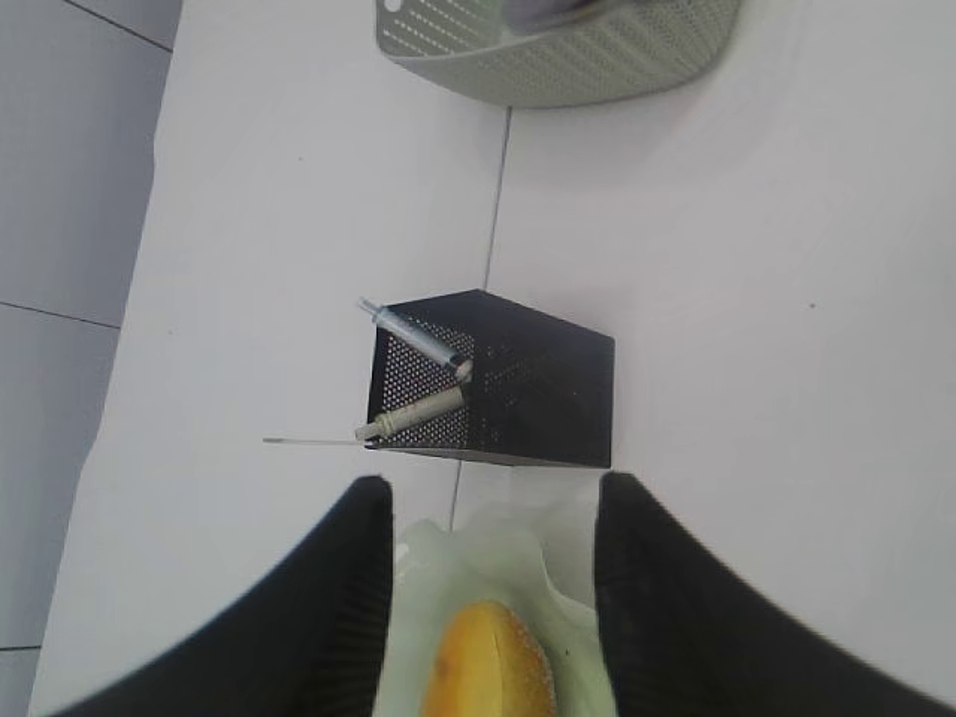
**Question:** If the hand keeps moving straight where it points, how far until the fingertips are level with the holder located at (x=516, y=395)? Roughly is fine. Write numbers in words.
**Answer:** Twenty centimetres

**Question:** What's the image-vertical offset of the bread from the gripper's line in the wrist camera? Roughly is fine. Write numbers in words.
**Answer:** Twenty centimetres down

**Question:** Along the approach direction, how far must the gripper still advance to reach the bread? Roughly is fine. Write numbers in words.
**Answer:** Sixteen centimetres

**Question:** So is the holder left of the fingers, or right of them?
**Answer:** Right

